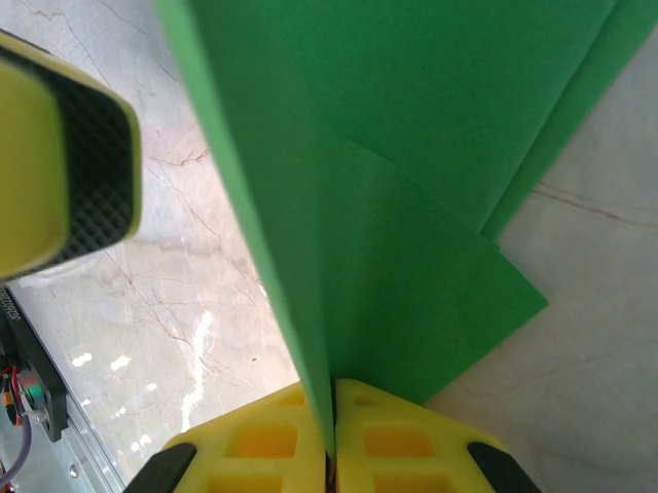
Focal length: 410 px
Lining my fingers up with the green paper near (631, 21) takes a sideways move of 0.036 m to the right.
